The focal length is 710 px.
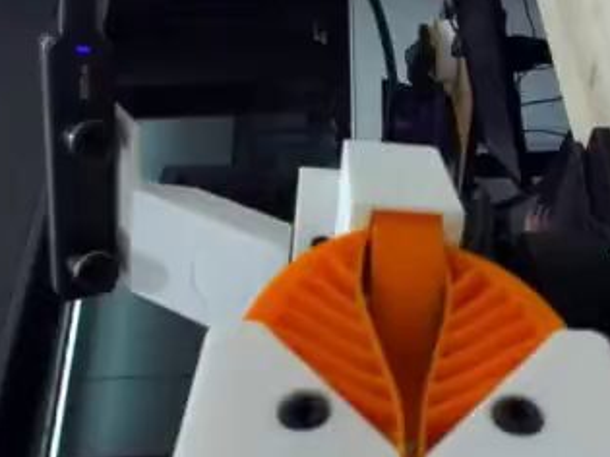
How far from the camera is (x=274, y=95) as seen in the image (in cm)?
378.3

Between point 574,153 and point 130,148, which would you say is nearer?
point 130,148

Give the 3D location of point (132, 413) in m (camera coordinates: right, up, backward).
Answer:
(-0.714, -0.777, -3.105)

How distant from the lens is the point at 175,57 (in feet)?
12.931

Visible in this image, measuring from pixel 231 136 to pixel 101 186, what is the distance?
11.348 ft

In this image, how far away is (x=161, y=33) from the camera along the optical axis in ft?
13.172

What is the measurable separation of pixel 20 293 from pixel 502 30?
227.0cm

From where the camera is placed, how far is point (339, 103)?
3.720 meters

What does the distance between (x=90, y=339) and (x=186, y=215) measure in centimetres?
308.7

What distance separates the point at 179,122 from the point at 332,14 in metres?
1.056

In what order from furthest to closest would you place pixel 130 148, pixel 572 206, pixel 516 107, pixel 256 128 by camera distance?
1. pixel 256 128
2. pixel 516 107
3. pixel 572 206
4. pixel 130 148

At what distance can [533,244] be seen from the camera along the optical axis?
0.415 meters

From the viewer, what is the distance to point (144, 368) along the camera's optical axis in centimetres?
320.0

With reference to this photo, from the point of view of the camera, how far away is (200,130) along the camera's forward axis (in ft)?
12.444

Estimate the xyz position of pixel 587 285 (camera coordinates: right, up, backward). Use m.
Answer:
(0.166, -0.034, -0.402)

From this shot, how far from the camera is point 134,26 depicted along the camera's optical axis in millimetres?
4051

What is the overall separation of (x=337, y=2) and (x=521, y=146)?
3356 millimetres

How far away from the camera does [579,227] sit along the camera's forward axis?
0.483m

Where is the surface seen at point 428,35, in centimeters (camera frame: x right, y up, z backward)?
(38.6, 60.2, -216.6)

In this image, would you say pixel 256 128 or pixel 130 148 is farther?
pixel 256 128

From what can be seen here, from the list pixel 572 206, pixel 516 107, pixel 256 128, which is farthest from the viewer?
pixel 256 128

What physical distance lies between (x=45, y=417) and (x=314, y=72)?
2.119 m
